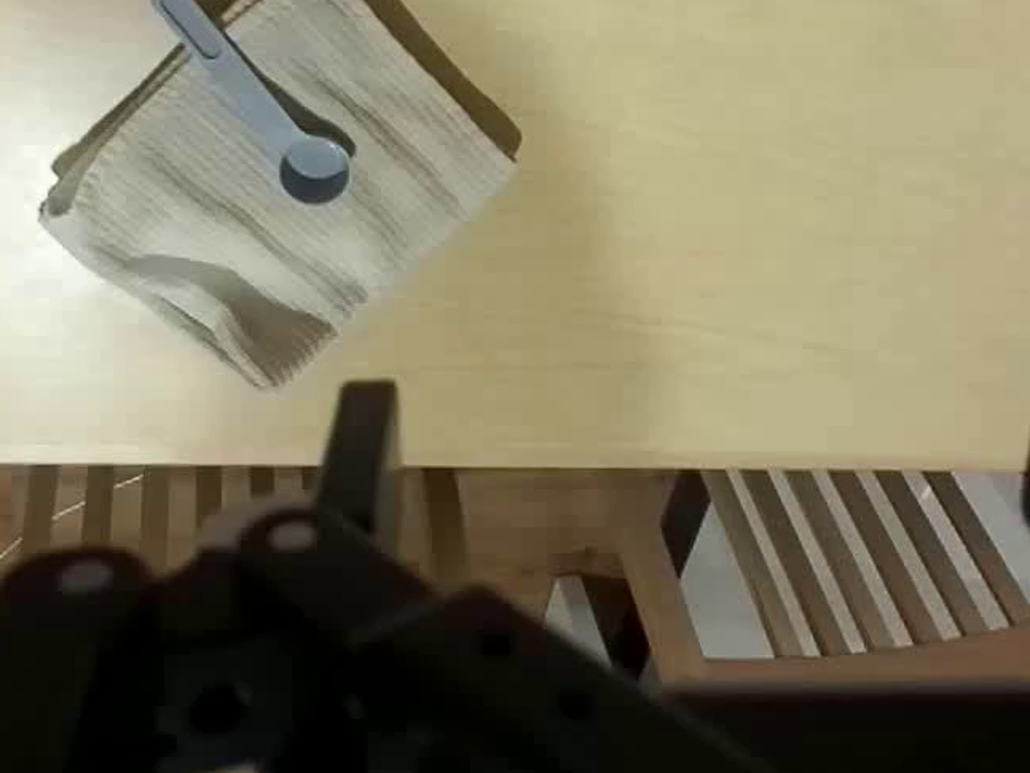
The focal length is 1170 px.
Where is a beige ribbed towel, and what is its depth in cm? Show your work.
Location: (251, 265)
Edge pixels: (161, 65), (374, 299)
Span in the image = √((374 − 161)² + (299 − 65)²) = 316 px
Physical span ≈ 18.7 cm
Depth = focal length × physical span / span in the image = 1170 × 18.7 / 316 = 69.2 cm
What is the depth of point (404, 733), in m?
0.09
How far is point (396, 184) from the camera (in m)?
0.68
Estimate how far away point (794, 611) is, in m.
1.07
